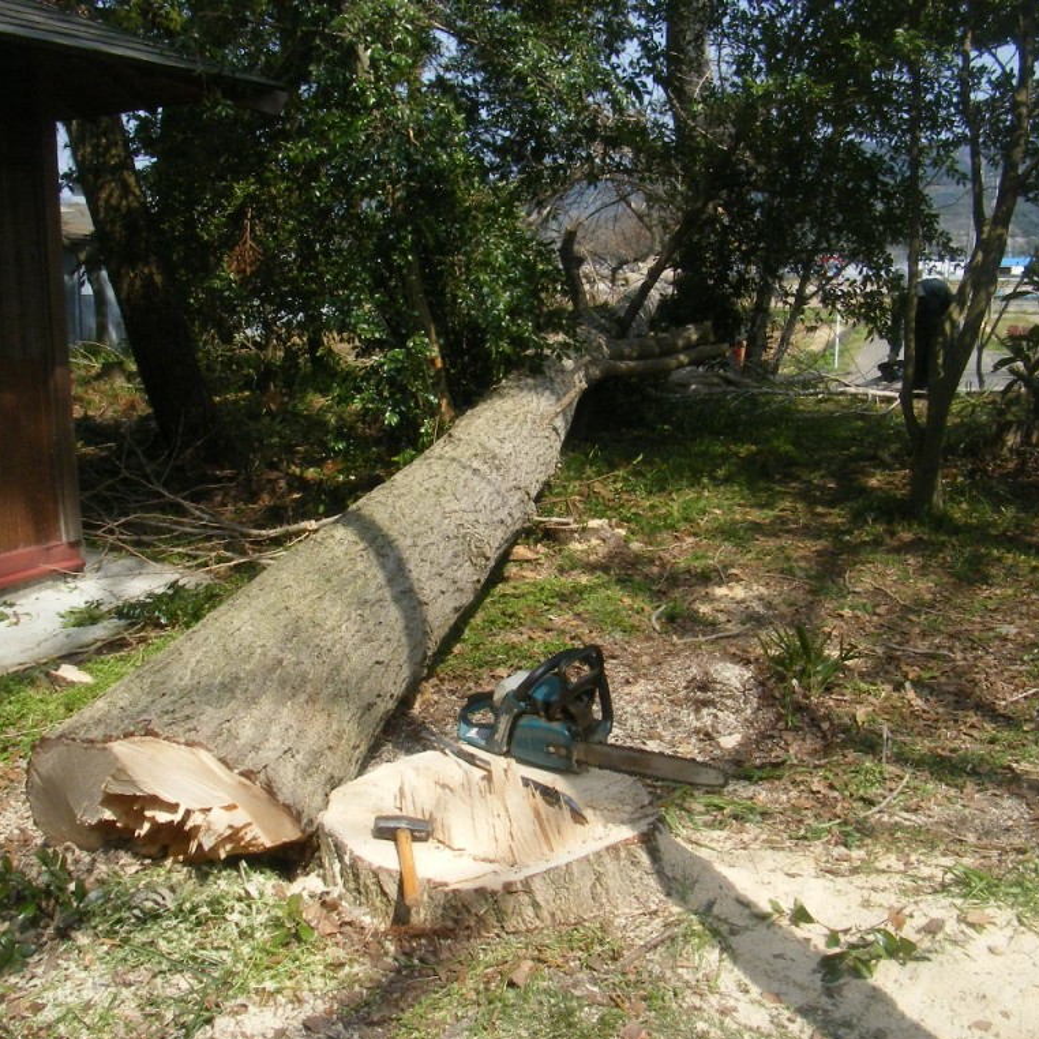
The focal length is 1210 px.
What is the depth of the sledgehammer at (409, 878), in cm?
368.6
